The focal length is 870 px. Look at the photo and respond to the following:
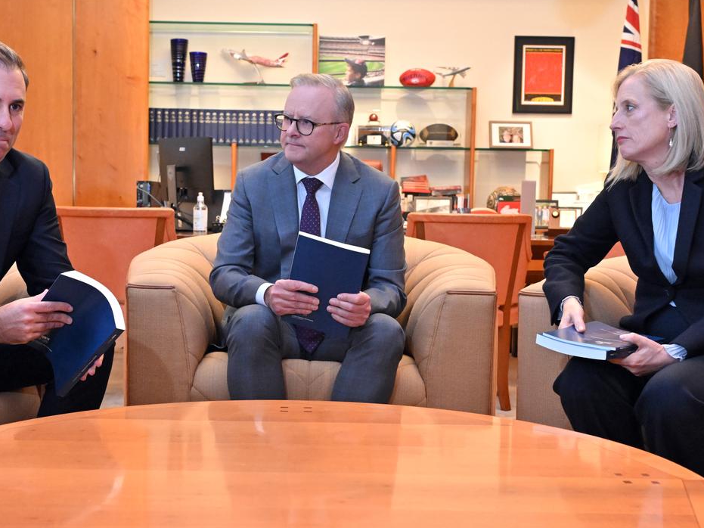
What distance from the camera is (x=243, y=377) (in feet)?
7.82

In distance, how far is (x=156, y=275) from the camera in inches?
99.4

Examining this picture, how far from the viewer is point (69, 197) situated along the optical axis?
5661 mm

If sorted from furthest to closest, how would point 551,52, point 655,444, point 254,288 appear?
point 551,52 > point 254,288 > point 655,444

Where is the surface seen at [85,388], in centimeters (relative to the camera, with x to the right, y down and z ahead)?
(-67, 31, 217)

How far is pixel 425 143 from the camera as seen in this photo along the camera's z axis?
20.5 ft

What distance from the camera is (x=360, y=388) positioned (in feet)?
7.81

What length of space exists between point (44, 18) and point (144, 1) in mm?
788

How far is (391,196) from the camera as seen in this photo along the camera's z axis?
2.73 m

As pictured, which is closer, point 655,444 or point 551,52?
point 655,444

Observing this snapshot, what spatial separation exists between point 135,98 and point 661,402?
458 cm

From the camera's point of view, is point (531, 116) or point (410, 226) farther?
point (531, 116)

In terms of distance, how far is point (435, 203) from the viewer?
222 inches

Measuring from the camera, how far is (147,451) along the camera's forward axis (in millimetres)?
1590

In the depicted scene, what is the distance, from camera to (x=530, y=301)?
8.31ft

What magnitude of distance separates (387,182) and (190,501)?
1.60 m

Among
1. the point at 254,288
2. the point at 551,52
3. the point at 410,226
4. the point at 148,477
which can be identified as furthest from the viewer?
the point at 551,52

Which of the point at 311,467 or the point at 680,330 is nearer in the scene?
the point at 311,467

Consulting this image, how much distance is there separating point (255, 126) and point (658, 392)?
4485mm

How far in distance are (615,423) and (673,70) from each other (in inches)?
36.6

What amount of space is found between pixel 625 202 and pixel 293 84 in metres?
1.05

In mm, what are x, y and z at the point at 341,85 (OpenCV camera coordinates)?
(-34, -563, 2754)

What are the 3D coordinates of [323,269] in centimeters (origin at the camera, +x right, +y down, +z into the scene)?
(-8, 2, 232)
